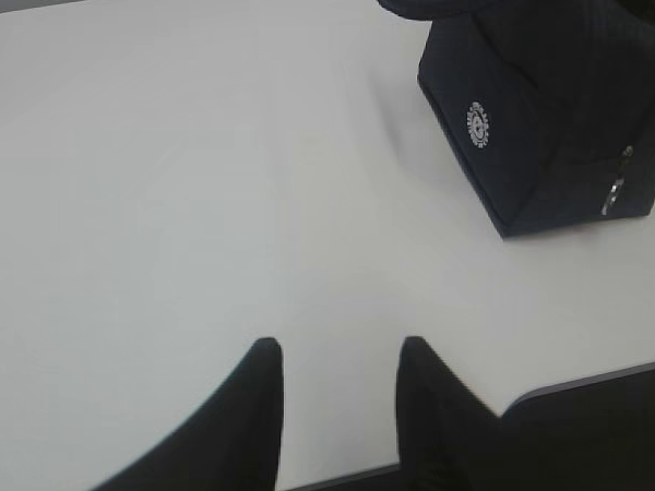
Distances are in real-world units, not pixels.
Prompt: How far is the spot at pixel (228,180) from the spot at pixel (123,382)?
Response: Straight line: 0.186 meters.

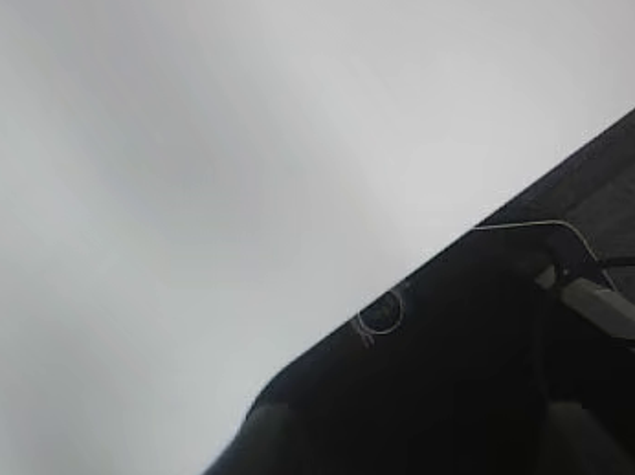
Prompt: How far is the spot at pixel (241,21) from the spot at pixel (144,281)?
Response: Straight line: 0.112 meters.

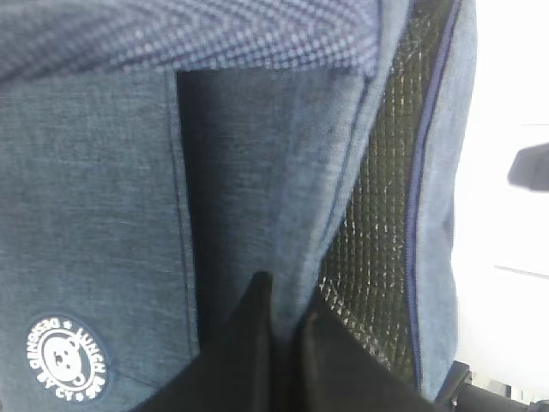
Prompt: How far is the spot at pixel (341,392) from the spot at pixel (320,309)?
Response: Straight line: 0.029 meters.

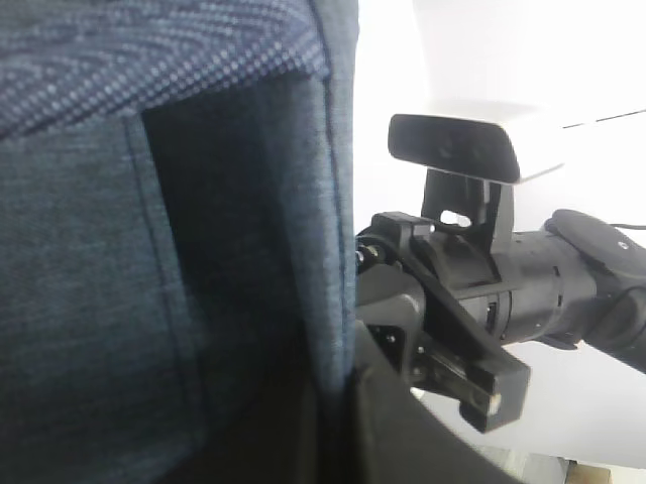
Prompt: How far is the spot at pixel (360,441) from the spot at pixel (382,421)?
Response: Straight line: 0.006 meters.

